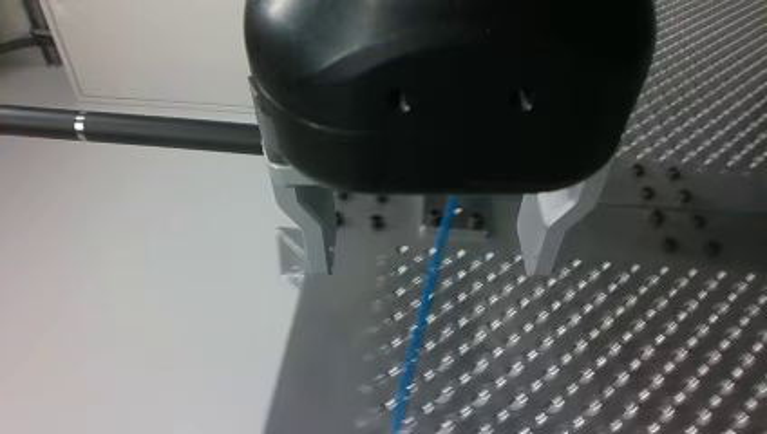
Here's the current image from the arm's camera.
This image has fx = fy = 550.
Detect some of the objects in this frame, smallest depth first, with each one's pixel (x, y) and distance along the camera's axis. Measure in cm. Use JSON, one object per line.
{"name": "black metal rod", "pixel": [29, 122], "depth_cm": 53.2}
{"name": "black metal rod", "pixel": [24, 42], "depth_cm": 195.4}

